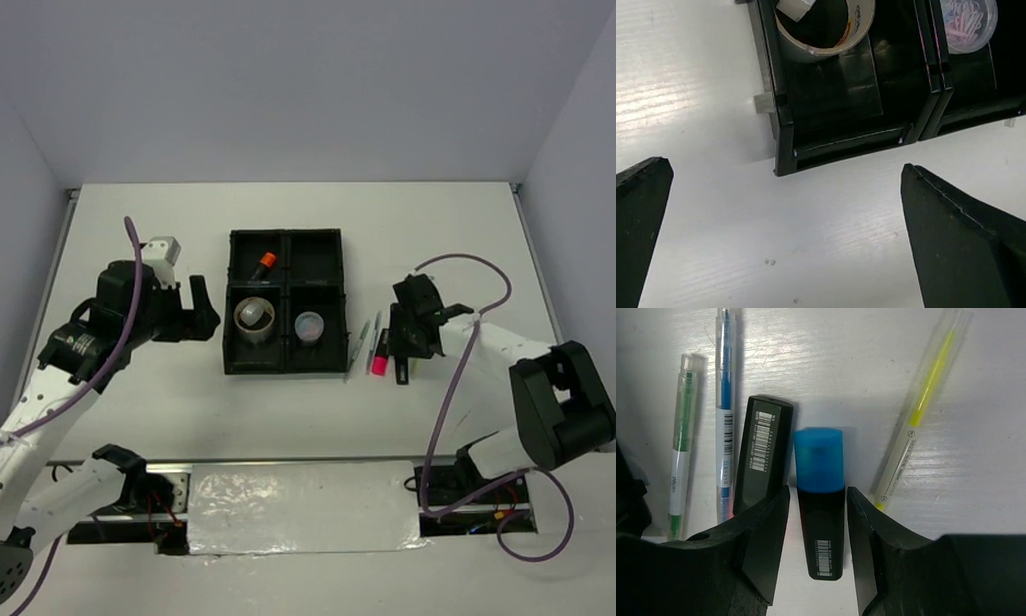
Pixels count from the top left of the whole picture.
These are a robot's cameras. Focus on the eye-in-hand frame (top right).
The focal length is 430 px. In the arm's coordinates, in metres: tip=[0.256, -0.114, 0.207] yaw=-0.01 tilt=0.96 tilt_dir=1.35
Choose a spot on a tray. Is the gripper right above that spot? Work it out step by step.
Tray: at (780, 152)
Where the gripper would land: (724, 154)
Gap right in the image ≈ 0.032 m
Gap up in the image ≈ 0.003 m
Image right, in the arm's axes = (cos(yaw), sin(yaw)) = (cos(-0.01), sin(-0.01)) = (1.000, -0.010)
Image up, in the arm's axes = (-sin(yaw), cos(yaw)) = (0.010, 1.000)
Move = gap right × image right + gap up × image up = 0.032 × (1.000, -0.010) + 0.003 × (0.010, 1.000) = (0.032, 0.003) m
Target = tip + move = (0.256, -0.114) + (0.032, 0.003) = (0.288, -0.111) m
Length of the move = √(0.032² + 0.003²) = 0.032 m
Lined up (within 0.02 m)? 0.032 ≥ 0.02, so no
